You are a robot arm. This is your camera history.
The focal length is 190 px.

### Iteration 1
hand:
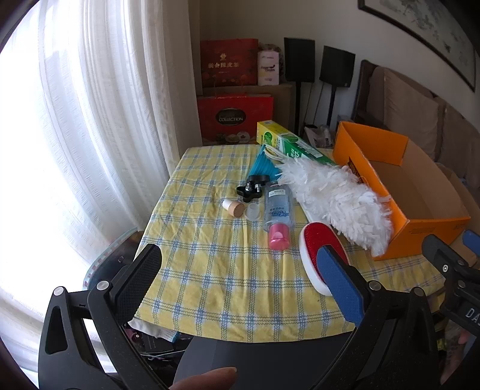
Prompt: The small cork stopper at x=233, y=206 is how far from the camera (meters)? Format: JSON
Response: {"value_m": 0.282}

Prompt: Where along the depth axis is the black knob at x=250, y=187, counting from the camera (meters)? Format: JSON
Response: {"value_m": 0.319}

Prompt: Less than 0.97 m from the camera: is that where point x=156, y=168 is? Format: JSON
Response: {"value": true}


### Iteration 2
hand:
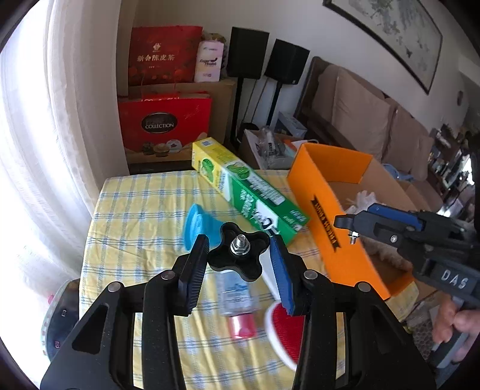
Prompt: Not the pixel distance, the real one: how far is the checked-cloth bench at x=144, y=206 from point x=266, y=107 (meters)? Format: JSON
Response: {"value_m": 0.974}

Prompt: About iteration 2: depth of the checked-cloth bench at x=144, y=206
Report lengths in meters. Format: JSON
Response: {"value_m": 0.274}

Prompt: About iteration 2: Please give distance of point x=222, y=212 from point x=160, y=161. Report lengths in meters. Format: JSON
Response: {"value_m": 0.434}

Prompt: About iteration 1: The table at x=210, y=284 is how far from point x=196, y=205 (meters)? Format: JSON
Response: {"value_m": 0.146}

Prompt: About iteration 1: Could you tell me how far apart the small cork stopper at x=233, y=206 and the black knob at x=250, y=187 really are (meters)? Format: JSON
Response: {"value_m": 0.055}

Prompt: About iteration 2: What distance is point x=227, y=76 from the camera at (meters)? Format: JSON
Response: {"value_m": 0.666}

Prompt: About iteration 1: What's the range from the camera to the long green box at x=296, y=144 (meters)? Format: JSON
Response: {"value_m": 0.345}

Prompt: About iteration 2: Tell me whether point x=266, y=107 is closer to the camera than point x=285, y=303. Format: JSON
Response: {"value": false}

